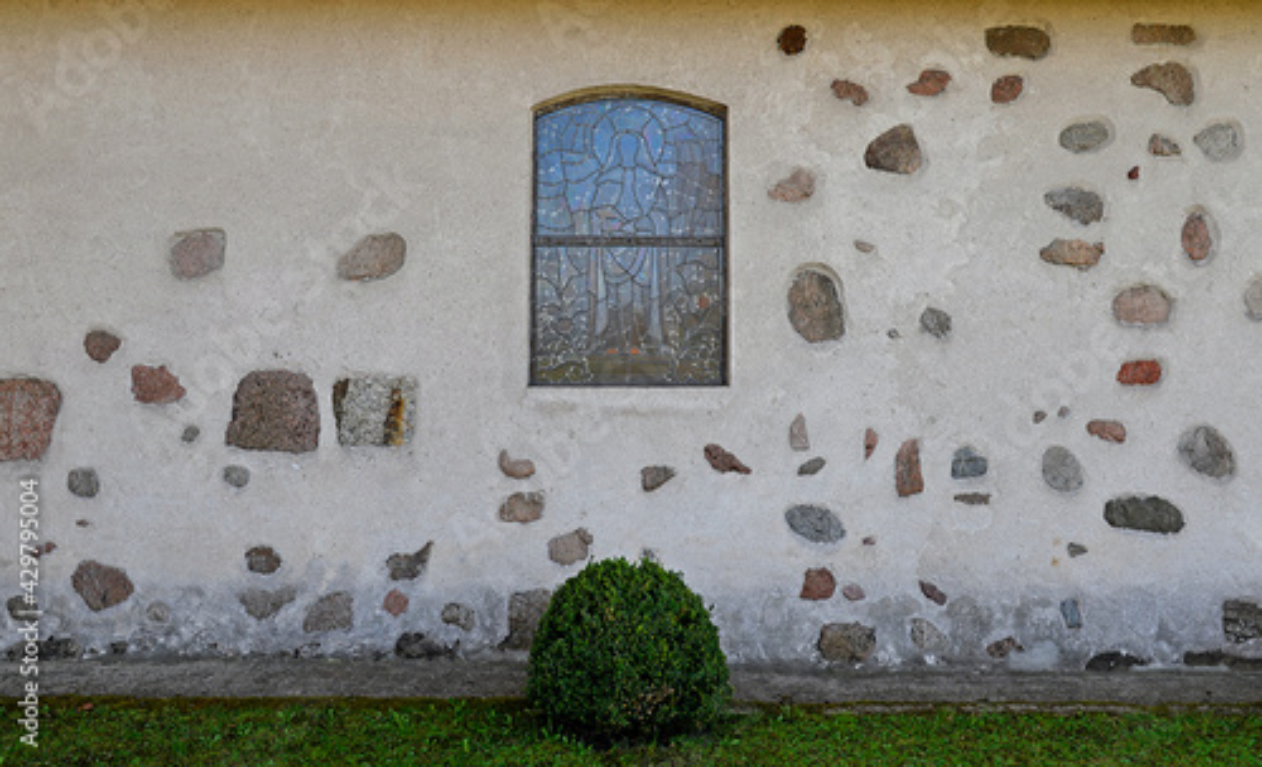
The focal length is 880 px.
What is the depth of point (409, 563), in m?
3.277
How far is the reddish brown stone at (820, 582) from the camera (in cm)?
328.5
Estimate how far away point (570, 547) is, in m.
3.289
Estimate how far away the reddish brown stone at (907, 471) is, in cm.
329.7
